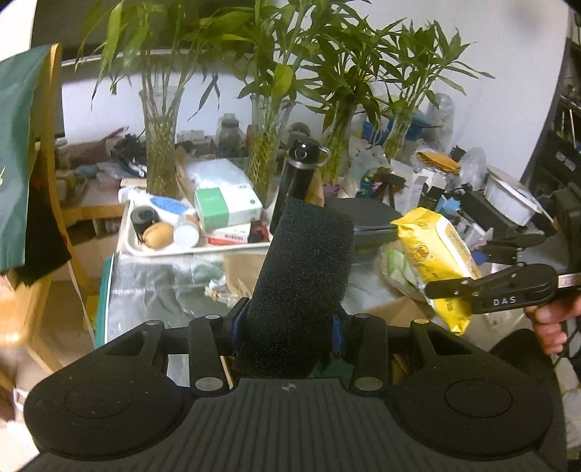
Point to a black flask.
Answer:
[298, 171]
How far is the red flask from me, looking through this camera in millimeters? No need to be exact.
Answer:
There isn't a red flask in this view.
